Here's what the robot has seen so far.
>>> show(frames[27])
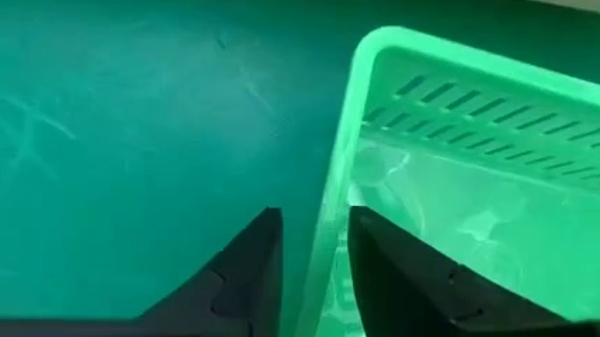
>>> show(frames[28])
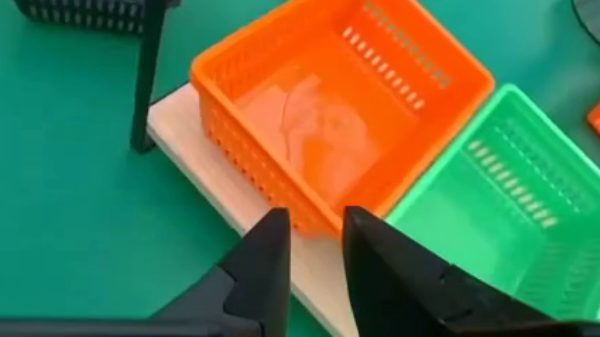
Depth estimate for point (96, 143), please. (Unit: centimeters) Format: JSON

{"value_cm": 28.2}

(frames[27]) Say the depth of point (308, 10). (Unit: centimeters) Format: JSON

{"value_cm": 15.4}

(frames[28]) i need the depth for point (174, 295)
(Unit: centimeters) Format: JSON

{"value_cm": 26.7}

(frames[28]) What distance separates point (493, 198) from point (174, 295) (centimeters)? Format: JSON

{"value_cm": 20.9}

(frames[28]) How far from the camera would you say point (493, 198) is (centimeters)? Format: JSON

{"value_cm": 30.6}

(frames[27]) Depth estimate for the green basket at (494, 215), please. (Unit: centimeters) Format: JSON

{"value_cm": 15.8}

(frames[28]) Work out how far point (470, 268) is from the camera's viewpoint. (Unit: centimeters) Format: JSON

{"value_cm": 28.2}

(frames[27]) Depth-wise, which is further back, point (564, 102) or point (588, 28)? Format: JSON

{"value": "point (588, 28)"}

